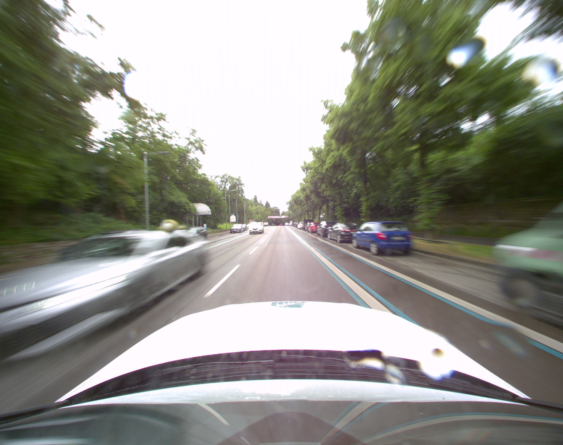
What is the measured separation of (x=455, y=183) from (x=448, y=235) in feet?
11.4

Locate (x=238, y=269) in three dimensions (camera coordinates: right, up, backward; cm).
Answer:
(-156, -158, -705)

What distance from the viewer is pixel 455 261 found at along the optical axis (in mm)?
7210

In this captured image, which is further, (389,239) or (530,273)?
(389,239)

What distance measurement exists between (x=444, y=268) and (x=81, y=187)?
66.1ft

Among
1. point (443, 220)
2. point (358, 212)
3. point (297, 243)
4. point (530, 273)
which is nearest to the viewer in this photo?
point (530, 273)

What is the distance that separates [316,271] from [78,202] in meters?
20.5

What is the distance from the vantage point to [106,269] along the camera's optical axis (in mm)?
3598

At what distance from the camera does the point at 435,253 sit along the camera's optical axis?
8.44 meters

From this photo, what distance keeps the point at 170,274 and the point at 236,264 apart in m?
3.48

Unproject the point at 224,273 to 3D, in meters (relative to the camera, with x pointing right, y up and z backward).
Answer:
(-1.87, -1.58, -6.44)

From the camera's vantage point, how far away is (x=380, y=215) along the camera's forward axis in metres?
27.0

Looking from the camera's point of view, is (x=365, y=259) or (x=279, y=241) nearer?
(x=365, y=259)

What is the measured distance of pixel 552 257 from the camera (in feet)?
9.75

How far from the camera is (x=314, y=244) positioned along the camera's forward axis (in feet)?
45.2

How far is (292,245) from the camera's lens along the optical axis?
14011mm

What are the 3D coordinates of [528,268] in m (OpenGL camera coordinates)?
(3.93, -0.75, -3.40)

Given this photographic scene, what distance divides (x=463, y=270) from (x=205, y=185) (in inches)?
1318

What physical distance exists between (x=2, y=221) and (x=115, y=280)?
573 inches

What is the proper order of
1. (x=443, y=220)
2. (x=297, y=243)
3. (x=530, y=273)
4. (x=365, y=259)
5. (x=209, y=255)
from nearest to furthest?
1. (x=530, y=273)
2. (x=209, y=255)
3. (x=365, y=259)
4. (x=297, y=243)
5. (x=443, y=220)

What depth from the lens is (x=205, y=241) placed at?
6.94m

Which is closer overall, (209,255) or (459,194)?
(209,255)

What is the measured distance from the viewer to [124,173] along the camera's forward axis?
13910 mm
